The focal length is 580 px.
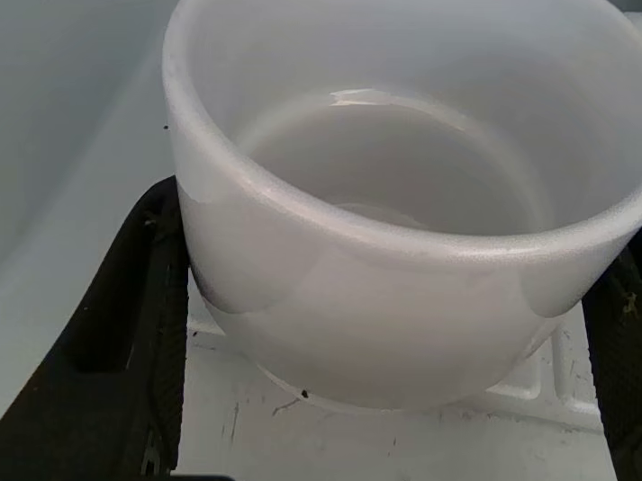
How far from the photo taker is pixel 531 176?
119 millimetres

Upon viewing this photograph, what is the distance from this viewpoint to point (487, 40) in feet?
0.378

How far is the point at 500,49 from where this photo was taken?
0.378ft

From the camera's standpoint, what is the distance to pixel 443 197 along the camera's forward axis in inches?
5.05

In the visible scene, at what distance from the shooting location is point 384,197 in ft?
0.431

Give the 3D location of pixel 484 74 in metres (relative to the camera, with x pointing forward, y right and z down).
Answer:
(0.119, 0.033, -0.034)

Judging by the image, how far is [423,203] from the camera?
0.130 meters

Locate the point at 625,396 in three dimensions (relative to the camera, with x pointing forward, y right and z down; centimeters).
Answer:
(8.9, 4.7, 2.4)

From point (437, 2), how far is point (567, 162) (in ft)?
0.132

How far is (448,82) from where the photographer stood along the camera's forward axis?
4.85 inches

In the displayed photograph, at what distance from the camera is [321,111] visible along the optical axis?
12.6 cm

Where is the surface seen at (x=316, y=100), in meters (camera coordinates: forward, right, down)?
(0.125, -0.001, -0.030)

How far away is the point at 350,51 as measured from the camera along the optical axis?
12.0cm

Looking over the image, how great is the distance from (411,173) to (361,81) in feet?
0.075

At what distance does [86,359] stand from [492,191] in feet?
0.280
